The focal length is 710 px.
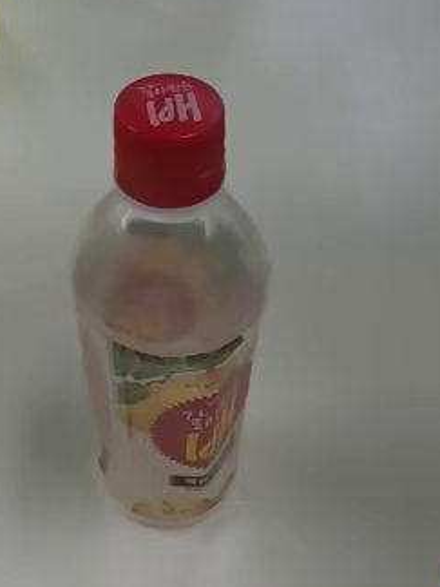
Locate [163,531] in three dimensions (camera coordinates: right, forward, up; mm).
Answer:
(-27, 331, -115)

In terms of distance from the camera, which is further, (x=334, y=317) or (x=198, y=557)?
(x=334, y=317)

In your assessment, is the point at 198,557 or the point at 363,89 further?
the point at 363,89

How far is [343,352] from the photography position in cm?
40.9

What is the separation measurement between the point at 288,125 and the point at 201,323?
0.35 m

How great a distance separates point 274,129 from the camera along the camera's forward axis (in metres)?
0.54

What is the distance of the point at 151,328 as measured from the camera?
0.22 meters

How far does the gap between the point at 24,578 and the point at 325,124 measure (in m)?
0.39

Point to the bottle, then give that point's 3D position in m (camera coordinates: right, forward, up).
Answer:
[174,325], at (-0.014, 0.219, -0.010)

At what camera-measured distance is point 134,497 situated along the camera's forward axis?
31.4cm

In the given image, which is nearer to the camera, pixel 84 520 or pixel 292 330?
pixel 84 520

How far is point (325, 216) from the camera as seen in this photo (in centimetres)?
48.2

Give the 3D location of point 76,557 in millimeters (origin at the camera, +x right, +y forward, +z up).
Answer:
(-67, 320, -124)

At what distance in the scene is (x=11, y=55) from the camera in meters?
0.59

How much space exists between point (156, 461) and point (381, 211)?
271 mm

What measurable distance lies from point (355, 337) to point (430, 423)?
66 millimetres

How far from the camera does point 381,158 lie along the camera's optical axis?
1.719ft

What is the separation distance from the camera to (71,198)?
48.1 cm
